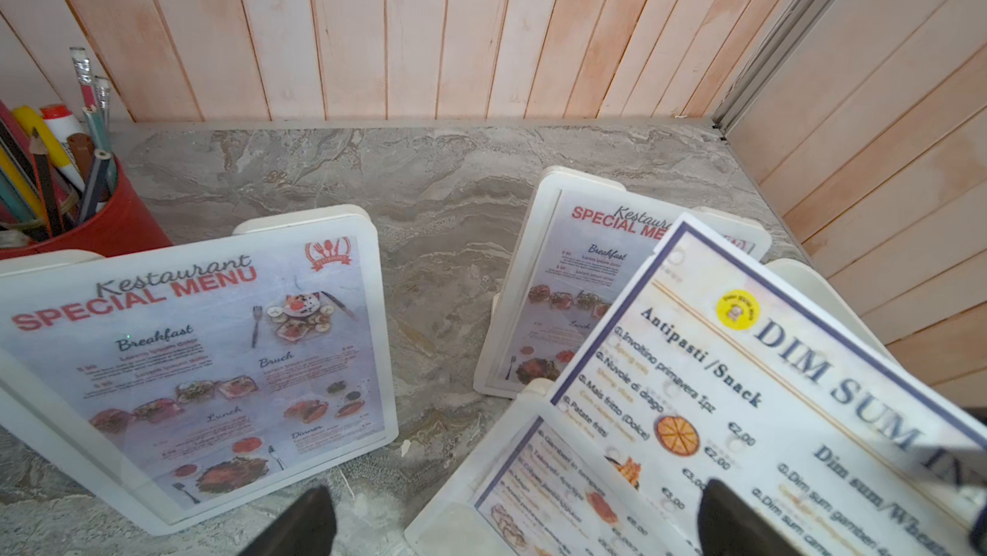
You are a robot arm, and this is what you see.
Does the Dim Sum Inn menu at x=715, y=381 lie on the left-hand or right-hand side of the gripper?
right
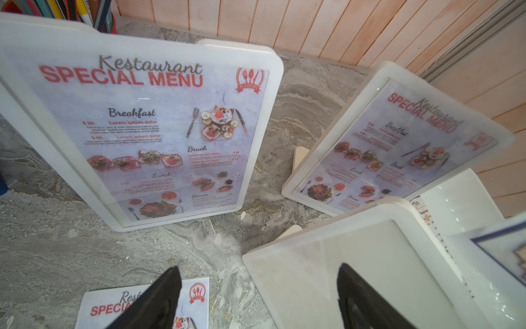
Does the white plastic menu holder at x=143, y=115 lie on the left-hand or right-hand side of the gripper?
left
